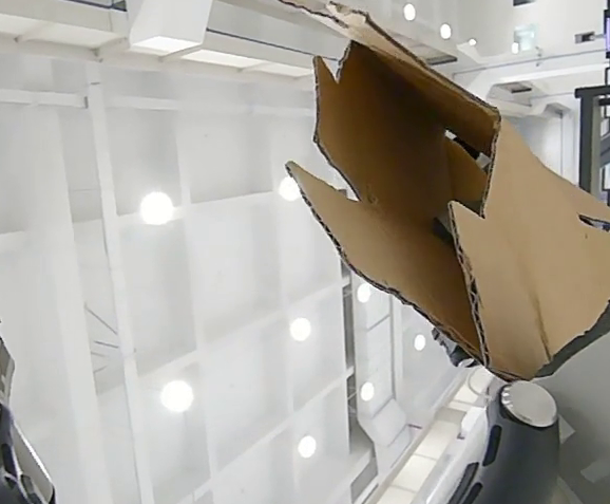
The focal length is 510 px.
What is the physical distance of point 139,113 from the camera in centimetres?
386.9

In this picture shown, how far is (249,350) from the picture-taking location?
15.013 feet

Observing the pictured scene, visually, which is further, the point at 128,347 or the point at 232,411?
the point at 232,411

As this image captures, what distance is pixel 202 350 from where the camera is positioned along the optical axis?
4.194 meters

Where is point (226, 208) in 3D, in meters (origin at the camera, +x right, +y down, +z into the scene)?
(-0.769, -0.353, 4.416)

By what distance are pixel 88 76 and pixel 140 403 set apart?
2.478 metres

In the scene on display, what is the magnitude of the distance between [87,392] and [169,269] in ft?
3.557

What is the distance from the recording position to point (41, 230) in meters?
3.373

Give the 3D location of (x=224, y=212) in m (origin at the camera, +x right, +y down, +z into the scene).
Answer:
(-0.785, -0.315, 4.399)

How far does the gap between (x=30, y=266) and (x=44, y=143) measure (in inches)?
33.74

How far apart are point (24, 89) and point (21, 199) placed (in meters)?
0.760

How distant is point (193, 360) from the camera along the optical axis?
414.5cm

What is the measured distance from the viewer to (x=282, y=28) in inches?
180.16

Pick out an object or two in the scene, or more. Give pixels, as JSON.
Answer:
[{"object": "carton", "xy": [463, 229]}]

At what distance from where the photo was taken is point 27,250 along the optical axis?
3.336 meters

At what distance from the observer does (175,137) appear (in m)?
4.062

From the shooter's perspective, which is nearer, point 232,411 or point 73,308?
point 73,308
